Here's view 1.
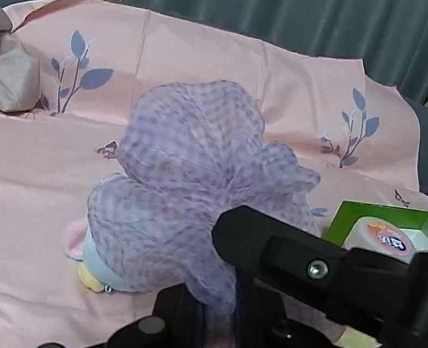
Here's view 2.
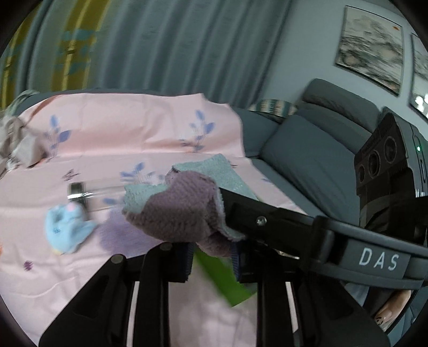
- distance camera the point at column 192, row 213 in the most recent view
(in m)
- Roughly 0.070 meters
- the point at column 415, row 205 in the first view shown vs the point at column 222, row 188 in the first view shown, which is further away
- The point at column 415, row 205 in the first view shown
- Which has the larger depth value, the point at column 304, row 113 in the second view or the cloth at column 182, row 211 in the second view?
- The point at column 304, row 113 in the second view
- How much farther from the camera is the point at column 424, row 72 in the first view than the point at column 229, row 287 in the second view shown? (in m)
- 1.029 meters
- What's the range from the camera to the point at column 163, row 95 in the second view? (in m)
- Roughly 0.607 meters
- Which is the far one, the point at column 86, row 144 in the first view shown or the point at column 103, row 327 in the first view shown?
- The point at column 86, row 144 in the first view shown
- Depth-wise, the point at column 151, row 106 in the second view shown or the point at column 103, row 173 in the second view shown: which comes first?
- The point at column 103, row 173 in the second view shown
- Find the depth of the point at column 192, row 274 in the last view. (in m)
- Roughly 0.253 meters
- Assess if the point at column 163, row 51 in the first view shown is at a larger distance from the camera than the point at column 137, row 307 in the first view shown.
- Yes
